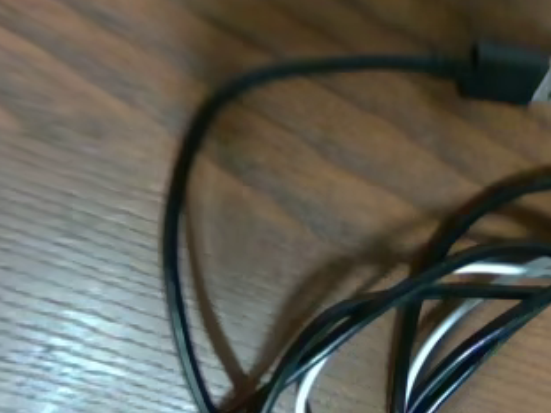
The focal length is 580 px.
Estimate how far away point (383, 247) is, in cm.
16.9
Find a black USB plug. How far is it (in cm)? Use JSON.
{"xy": [516, 75], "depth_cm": 16.1}
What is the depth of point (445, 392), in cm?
17.9
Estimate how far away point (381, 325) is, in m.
0.17
